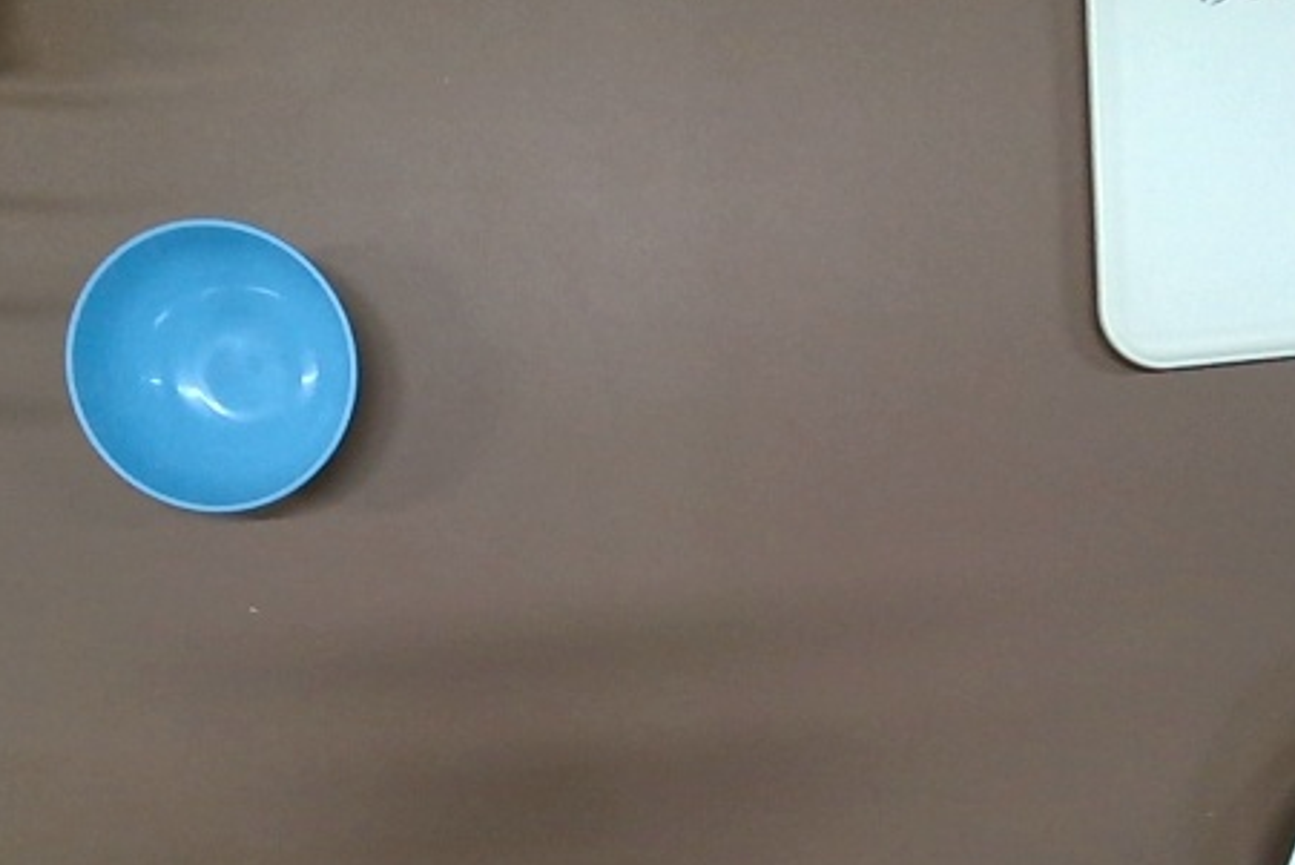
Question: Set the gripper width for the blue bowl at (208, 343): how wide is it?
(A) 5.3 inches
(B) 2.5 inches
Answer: A

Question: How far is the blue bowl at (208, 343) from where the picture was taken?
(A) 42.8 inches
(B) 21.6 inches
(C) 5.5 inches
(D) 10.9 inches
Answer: B

